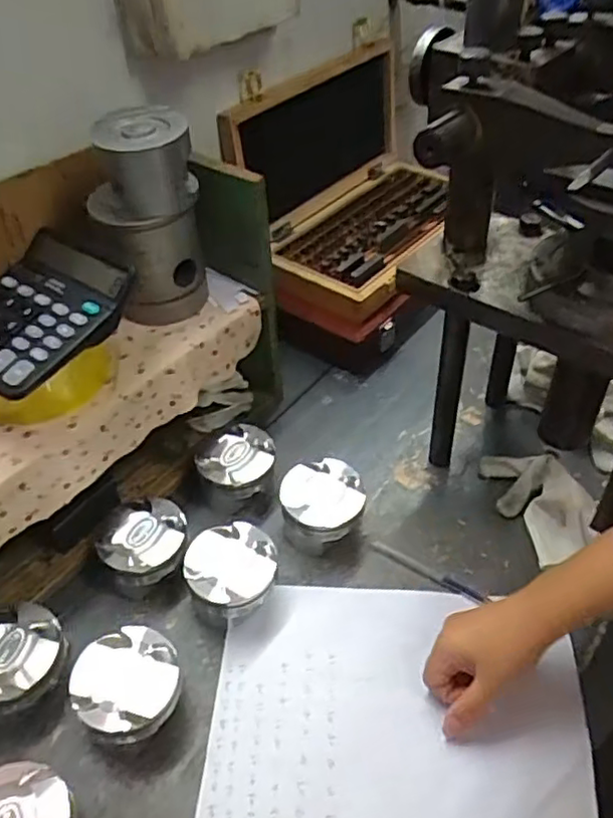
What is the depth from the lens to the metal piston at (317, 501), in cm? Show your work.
Edges: (278, 500), (366, 500)
True span across the view ~ 8.5 cm
Span in the image = 366 - 278 = 88 px
Focal length ~ 650 px
Distance = focal length * true span / span in the image = 650 * 8.5 / 88 = 62.8 cm
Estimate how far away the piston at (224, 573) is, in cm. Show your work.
Edges: (224, 524), (223, 625)
True span across the view ~ 9.0 cm
Span in the image = sqrt((224 - 223)**2 + (625 - 524)**2) = 101 px
Distance = focal length * true span / span in the image = 650 * 9.0 / 101 = 57.9 cm
